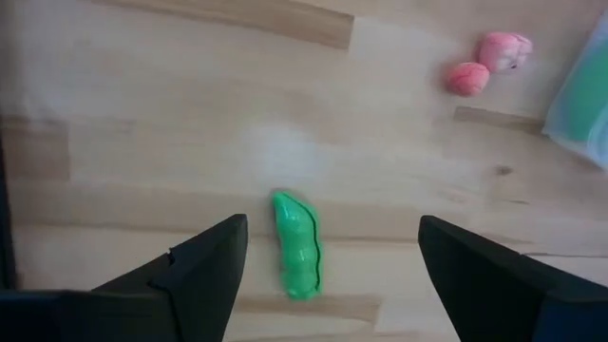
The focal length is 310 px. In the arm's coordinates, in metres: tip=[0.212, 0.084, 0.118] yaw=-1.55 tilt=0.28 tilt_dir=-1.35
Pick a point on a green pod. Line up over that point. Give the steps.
Green pod: at (298, 244)
Where the gripper would land: (273, 154)
Offset right in the picture ≈ 0.013 m
Offset up in the picture ≈ -0.065 m
Picture right, in the arm's axes = (cos(yaw), sin(yaw)) = (cos(-1.55), sin(-1.55)) = (0.021, -1.000)
Picture up, in the arm's axes = (-sin(yaw), cos(yaw)) = (1.000, 0.021)
Move = offset right × picture right + offset up × picture up = 0.013 × (0.021, -1.000) + (-0.065) × (1.000, 0.021) = (-0.065, -0.014) m
Target = tip + move = (0.212, 0.084) + (-0.065, -0.014) = (0.147, 0.070) m
Length of the move = √((-0.065)² + (-0.014)²) = 0.066 m
Lined up to begin with (within 0.02 m)? 0.066 ≥ 0.02, so no
